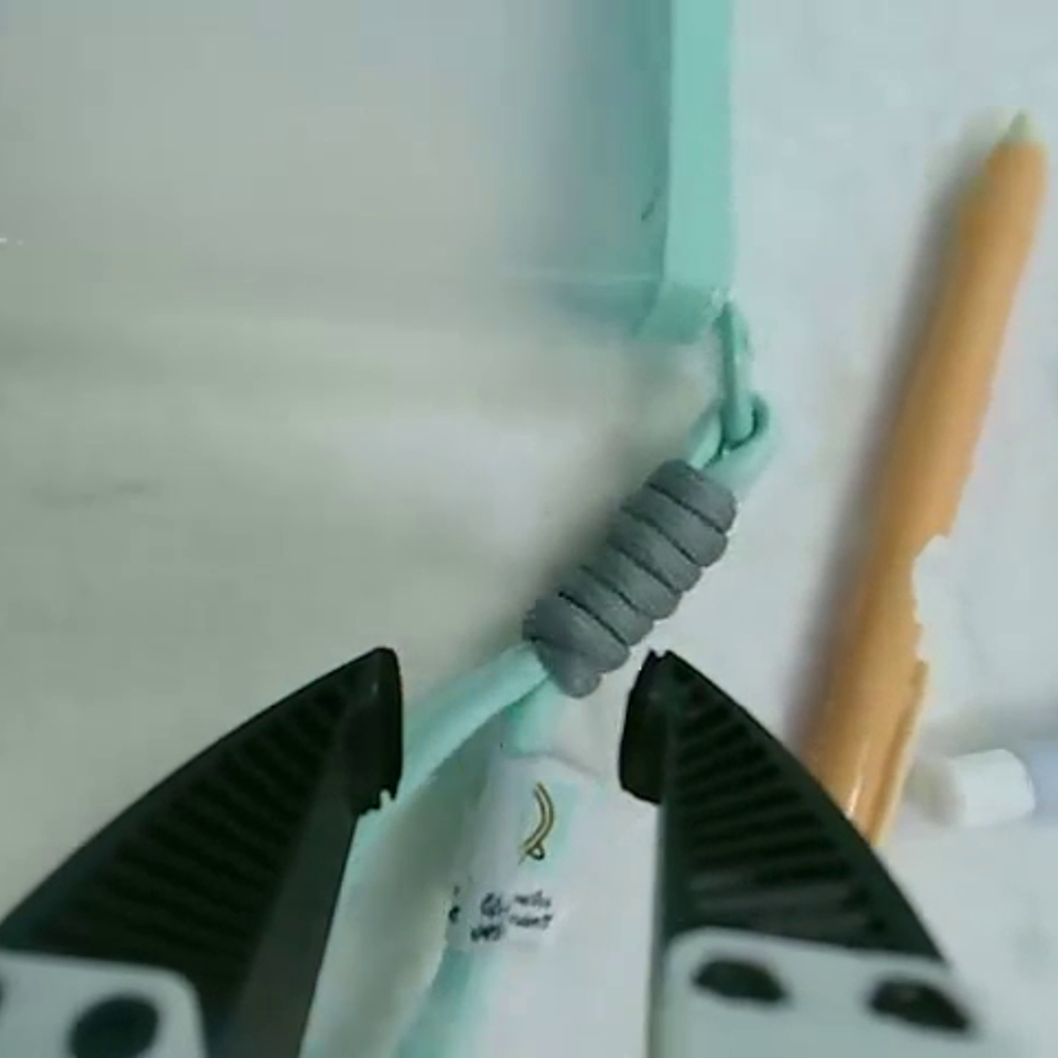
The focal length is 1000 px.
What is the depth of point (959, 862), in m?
0.17
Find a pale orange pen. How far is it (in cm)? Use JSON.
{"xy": [937, 441], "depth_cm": 16.0}
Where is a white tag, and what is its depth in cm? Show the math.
Position in the image: (510, 869)
Edge pixels: (500, 943), (538, 757)
Apparent span = √((538 - 500)² + (943 - 757)²) = 190 px
Actual span ≈ 2.9 cm
Distance = focal length × actual span / apparent span = 1000 × 2.9 / 190 = 15.3 cm
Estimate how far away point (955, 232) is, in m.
0.17
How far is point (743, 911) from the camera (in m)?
0.09
